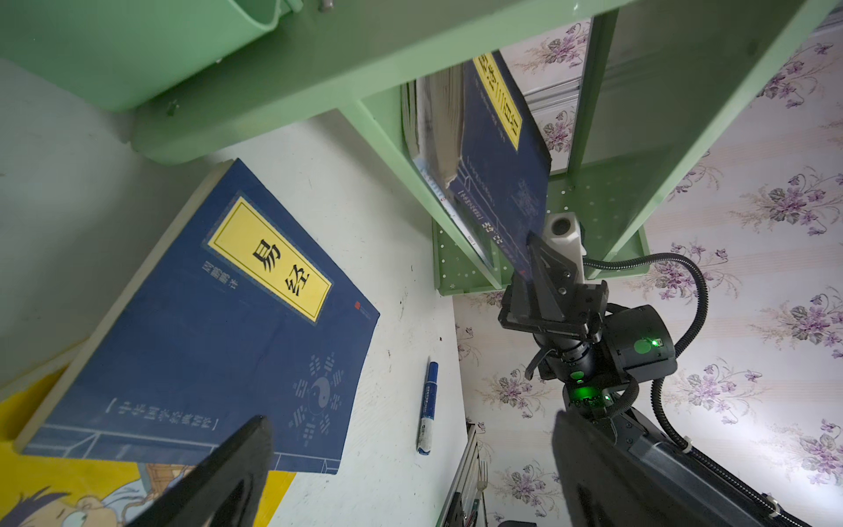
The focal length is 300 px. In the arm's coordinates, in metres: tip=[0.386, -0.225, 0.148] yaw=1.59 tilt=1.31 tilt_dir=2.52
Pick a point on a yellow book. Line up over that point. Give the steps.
Yellow book: pixel (103, 481)
Where the gripper would land: (187, 423)
Offset right in the image ≈ -0.018 m
Offset up in the image ≈ -0.018 m
Image right, in the arm's axes = (cos(yaw), sin(yaw)) = (cos(1.59), sin(1.59)) = (-0.019, 1.000)
Image up, in the arm's axes = (-sin(yaw), cos(yaw)) = (-1.000, -0.019)
Move = offset right × image right + offset up × image up = -0.018 × (-0.019, 1.000) + (-0.018) × (-1.000, -0.019) = (0.018, -0.018) m
Goal = tip + move = (0.386, -0.225) + (0.018, -0.018) = (0.404, -0.243) m
Distance to move = √(0.018² + (-0.018)²) = 0.025 m
Lined up before the move (within 0.02 m)? 0.025 ≥ 0.02, so no
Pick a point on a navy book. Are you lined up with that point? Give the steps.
Navy book: pixel (235, 330)
Where the gripper would land: (187, 423)
Offset right in the image ≈ 0.012 m
Offset up in the image ≈ 0.041 m
Image right, in the arm's axes = (cos(yaw), sin(yaw)) = (cos(1.59), sin(1.59)) = (-0.019, 1.000)
Image up, in the arm's axes = (-sin(yaw), cos(yaw)) = (-1.000, -0.019)
Move = offset right × image right + offset up × image up = 0.012 × (-0.019, 1.000) + 0.041 × (-1.000, -0.019) = (-0.041, 0.011) m
Goal = tip + move = (0.386, -0.225) + (-0.041, 0.011) = (0.345, -0.214) m
Distance to move = √((-0.041)² + 0.011²) = 0.042 m
Lined up (within 0.02 m)? 0.042 ≥ 0.02, so no
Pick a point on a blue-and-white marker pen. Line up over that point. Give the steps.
Blue-and-white marker pen: pixel (428, 398)
Where the gripper would land: (187, 423)
Offset right in the image ≈ 0.375 m
Offset up in the image ≈ 0.012 m
Image right, in the arm's axes = (cos(yaw), sin(yaw)) = (cos(1.59), sin(1.59)) = (-0.019, 1.000)
Image up, in the arm's axes = (-sin(yaw), cos(yaw)) = (-1.000, -0.019)
Move = offset right × image right + offset up × image up = 0.375 × (-0.019, 1.000) + 0.012 × (-1.000, -0.019) = (-0.019, 0.375) m
Goal = tip + move = (0.386, -0.225) + (-0.019, 0.375) = (0.367, 0.150) m
Distance to move = √((-0.019)² + 0.375²) = 0.375 m
Lined up before the move (within 0.02 m)? 0.375 ≥ 0.02, so no
